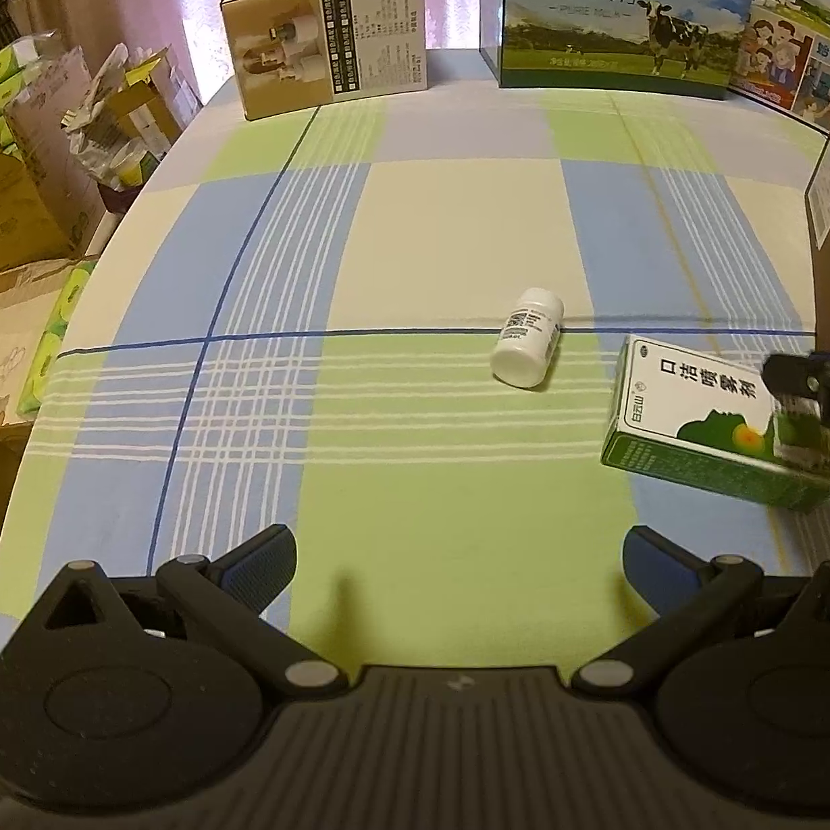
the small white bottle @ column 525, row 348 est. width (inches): 1.0
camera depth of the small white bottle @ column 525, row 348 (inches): 8.9
